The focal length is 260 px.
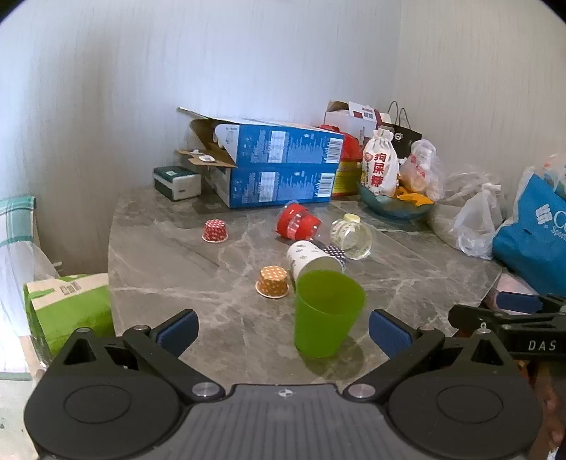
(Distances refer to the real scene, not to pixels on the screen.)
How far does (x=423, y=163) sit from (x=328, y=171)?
271mm

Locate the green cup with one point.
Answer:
(327, 311)

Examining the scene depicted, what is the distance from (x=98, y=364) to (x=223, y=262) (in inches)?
14.63

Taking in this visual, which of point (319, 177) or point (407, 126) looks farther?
point (407, 126)

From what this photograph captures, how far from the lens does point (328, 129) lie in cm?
80.5

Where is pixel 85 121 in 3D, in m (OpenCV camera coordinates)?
(-0.541, -0.351, 0.506)

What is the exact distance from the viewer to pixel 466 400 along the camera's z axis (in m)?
0.046

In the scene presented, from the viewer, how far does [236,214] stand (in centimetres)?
60.5

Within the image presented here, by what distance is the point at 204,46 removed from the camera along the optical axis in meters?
0.575

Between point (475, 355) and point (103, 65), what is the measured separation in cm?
85.8

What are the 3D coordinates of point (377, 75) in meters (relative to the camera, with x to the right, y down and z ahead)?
(0.424, -0.778, 0.932)

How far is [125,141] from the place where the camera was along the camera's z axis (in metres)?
0.607

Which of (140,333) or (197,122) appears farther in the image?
(197,122)

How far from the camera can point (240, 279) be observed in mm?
399

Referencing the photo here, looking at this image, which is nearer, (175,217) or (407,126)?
(175,217)

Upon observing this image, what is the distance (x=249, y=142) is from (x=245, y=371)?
468 mm

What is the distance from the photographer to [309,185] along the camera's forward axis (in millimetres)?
696

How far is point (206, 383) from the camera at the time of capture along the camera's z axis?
6.2cm
